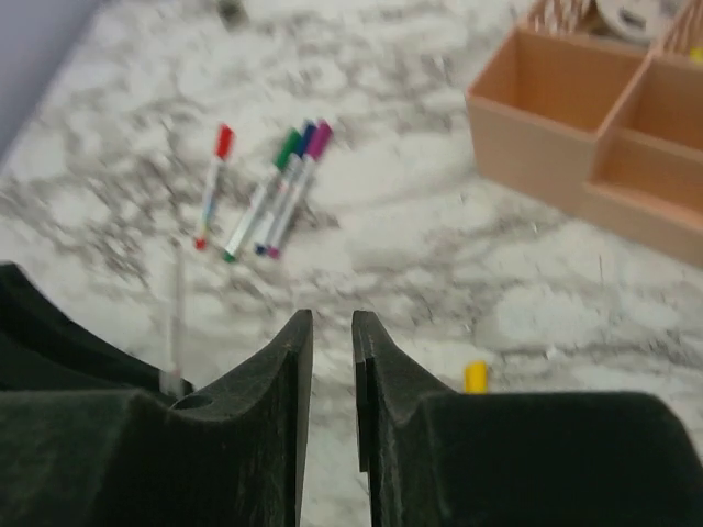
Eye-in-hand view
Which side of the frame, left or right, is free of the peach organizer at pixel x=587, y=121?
left
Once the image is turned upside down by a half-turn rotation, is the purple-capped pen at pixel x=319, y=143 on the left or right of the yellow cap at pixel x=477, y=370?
right
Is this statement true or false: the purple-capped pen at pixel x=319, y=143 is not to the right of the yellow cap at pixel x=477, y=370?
true
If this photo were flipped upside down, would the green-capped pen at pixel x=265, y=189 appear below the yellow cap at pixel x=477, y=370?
yes
